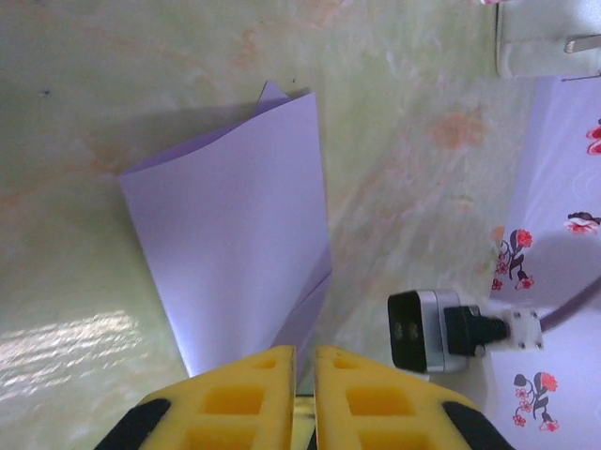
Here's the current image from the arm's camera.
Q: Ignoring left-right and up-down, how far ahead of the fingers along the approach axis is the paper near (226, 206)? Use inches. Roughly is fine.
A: 2 inches
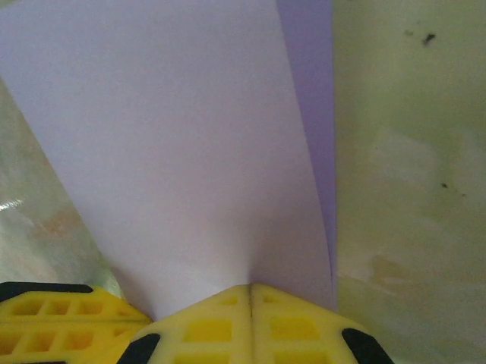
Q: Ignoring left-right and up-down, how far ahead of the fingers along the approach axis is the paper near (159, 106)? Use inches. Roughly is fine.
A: 1 inch
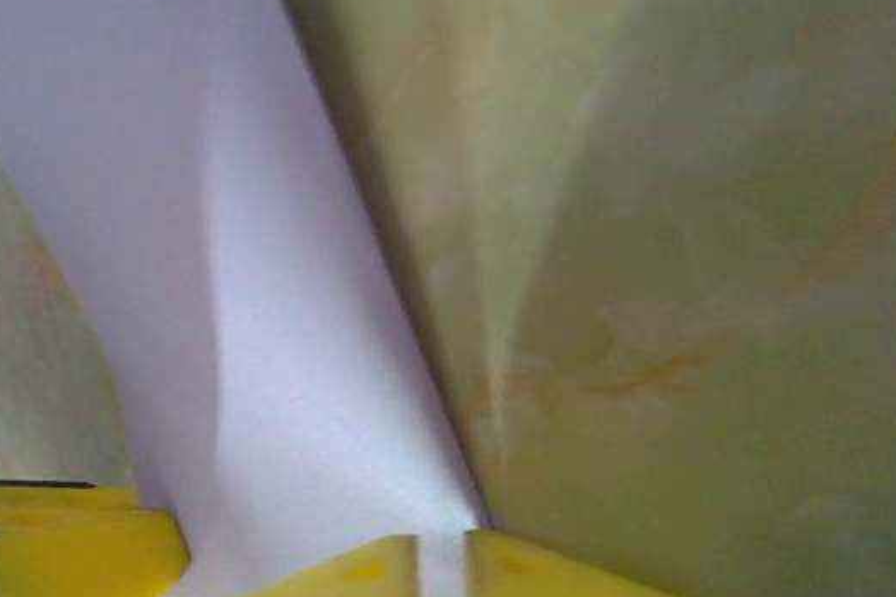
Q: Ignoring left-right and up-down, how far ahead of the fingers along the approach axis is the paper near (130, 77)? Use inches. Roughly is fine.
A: 2 inches
